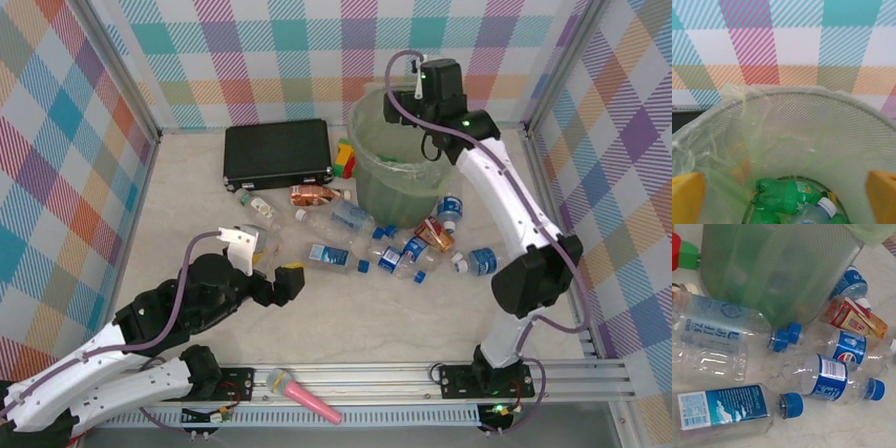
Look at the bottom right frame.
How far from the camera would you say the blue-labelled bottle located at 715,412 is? Around 32.0 centimeters.
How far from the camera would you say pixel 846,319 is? Around 48.4 centimeters.
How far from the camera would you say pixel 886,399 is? Around 47.9 centimeters.
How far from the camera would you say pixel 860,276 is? Around 55.3 centimeters.
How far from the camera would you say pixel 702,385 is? Around 37.5 centimeters.
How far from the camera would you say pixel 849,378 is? Around 41.9 centimeters.
